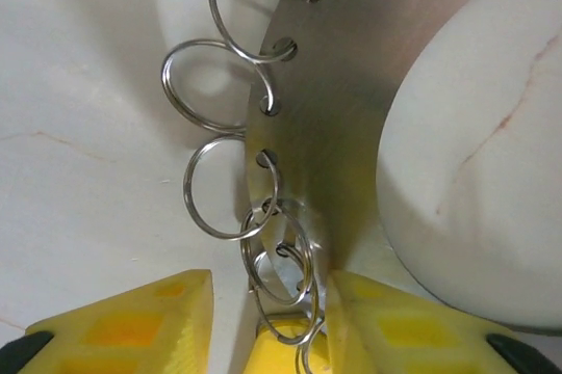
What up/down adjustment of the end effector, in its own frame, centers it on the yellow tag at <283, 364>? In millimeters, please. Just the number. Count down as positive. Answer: 28
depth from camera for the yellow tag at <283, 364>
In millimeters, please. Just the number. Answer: 107
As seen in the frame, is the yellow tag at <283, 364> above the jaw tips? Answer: no
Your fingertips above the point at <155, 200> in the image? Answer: no
